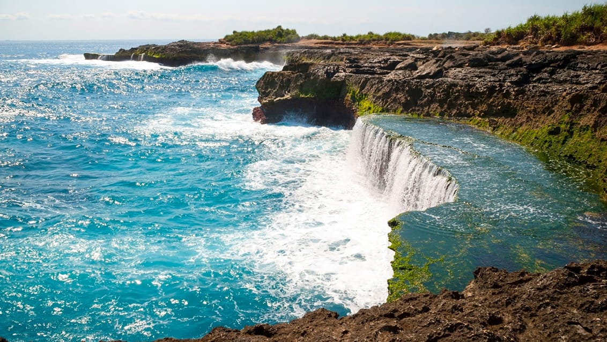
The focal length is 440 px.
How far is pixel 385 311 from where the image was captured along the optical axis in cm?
566

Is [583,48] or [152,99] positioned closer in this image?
[583,48]

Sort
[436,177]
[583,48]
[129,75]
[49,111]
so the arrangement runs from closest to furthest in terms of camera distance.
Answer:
[436,177] < [583,48] < [49,111] < [129,75]

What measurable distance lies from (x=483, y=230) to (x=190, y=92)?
1406 inches

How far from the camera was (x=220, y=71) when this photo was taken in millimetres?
57969

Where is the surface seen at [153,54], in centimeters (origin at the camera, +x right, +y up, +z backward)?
(-2242, 1734, -6525)

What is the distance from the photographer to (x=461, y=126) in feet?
58.2

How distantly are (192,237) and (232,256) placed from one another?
195cm

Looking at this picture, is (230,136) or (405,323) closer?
(405,323)

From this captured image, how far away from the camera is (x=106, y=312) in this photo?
9188 mm

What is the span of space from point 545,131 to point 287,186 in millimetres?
9318

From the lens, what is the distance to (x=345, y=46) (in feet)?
180

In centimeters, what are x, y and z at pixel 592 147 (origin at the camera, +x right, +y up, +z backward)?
(884, 72, -1338)

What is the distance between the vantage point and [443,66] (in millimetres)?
21719

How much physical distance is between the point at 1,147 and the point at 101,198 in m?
9.72

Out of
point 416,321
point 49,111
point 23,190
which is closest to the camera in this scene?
point 416,321

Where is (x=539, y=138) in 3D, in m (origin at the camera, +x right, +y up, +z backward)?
(8.17, 1.11, -15.14)

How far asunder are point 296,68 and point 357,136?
397 inches

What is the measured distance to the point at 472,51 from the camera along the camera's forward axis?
81.8ft

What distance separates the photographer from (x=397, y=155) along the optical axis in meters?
14.7

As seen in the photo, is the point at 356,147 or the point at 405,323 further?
the point at 356,147

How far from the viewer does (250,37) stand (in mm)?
76000

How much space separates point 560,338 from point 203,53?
66.3 m
